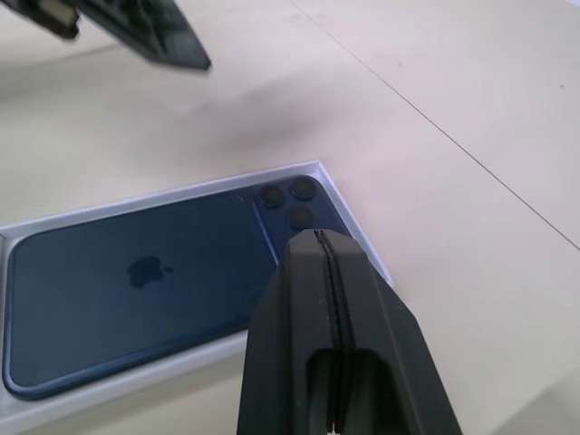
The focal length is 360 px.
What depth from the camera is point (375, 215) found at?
21.4 cm

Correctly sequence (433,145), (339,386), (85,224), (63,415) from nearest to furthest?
1. (339,386)
2. (63,415)
3. (85,224)
4. (433,145)

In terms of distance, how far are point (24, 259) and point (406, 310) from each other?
165 millimetres

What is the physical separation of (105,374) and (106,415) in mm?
14

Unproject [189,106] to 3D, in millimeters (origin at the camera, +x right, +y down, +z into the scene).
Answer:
(-70, -82, 265)

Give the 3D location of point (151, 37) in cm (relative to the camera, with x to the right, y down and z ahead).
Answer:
(-5.9, -8.0, 15.8)

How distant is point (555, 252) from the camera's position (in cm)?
21.0

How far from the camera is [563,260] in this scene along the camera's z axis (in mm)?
207

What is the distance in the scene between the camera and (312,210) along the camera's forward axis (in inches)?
7.80

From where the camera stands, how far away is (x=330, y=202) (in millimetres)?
205

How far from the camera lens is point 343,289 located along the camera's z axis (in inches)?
2.63

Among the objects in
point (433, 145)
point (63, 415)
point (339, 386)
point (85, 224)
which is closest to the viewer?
point (339, 386)

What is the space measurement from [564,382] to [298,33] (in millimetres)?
344

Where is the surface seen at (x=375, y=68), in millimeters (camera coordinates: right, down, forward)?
(82, -134, 322)

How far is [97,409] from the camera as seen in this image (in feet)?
0.43

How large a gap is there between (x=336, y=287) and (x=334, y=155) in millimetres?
186

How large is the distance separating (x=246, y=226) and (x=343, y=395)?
0.13m

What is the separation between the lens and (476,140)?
10.52 inches

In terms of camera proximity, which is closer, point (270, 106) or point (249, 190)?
point (249, 190)

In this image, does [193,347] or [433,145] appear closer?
[193,347]

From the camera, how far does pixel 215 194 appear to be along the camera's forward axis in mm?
196

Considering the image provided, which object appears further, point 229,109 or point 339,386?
point 229,109

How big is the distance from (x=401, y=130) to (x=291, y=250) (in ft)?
0.73
